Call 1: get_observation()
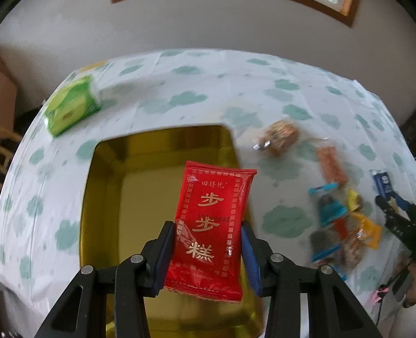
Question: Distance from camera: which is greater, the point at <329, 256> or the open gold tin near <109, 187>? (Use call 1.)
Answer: the open gold tin near <109, 187>

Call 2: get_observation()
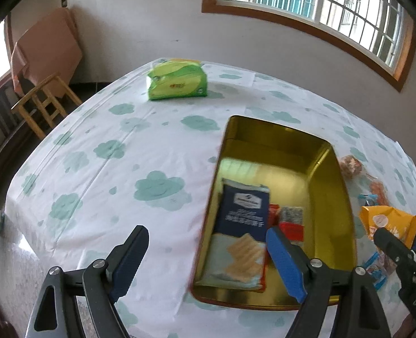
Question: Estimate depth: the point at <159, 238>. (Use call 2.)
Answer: 178 mm

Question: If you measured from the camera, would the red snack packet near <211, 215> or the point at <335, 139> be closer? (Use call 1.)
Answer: the red snack packet near <211, 215>

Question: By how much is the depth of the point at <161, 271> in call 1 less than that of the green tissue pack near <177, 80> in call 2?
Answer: 263 mm

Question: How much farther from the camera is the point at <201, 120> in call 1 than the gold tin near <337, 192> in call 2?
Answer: 83 mm

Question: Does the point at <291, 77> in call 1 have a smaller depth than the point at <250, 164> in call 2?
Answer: nope

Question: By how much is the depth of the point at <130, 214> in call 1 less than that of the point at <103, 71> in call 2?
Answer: 1229 mm

